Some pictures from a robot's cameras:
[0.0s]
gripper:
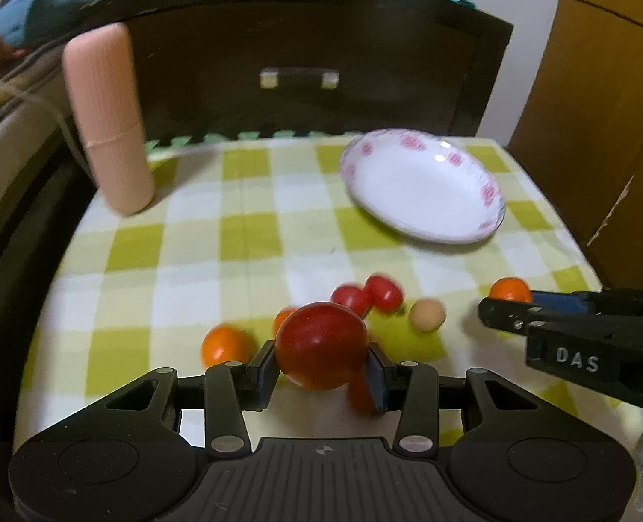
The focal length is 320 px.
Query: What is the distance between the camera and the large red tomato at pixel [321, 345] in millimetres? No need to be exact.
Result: 123
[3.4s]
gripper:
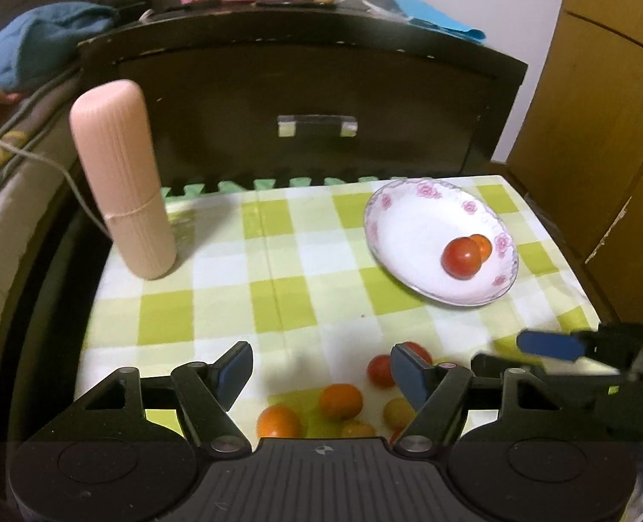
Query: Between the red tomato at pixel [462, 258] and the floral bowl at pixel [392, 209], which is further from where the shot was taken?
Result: floral bowl
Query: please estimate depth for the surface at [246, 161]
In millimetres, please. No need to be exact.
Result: 376
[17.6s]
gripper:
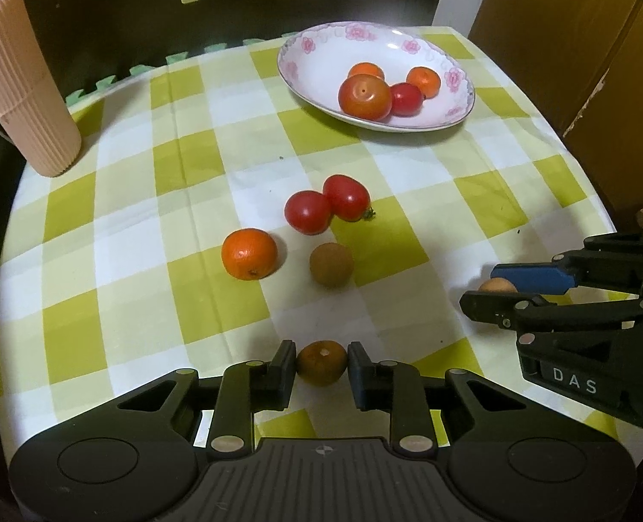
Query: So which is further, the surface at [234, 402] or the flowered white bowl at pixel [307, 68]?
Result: flowered white bowl at pixel [307, 68]
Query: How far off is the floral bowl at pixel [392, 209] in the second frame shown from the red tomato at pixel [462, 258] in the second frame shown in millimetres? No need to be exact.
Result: 103
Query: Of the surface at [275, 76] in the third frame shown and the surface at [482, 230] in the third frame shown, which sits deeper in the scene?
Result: surface at [275, 76] in the third frame shown
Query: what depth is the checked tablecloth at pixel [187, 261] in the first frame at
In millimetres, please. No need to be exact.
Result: 258
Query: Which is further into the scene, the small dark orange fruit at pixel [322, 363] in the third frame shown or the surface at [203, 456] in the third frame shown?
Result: small dark orange fruit at pixel [322, 363] in the third frame shown
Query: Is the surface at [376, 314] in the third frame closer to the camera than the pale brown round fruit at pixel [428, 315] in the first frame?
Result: Yes.
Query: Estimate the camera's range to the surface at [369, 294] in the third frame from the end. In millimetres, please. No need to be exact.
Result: 238
